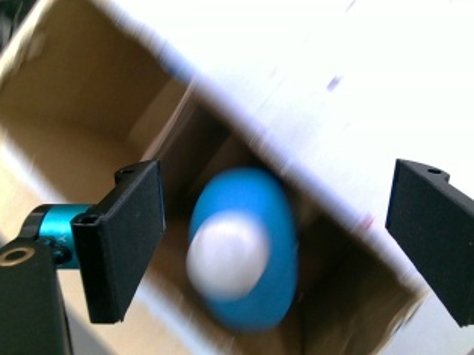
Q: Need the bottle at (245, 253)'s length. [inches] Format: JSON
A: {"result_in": 3.4}
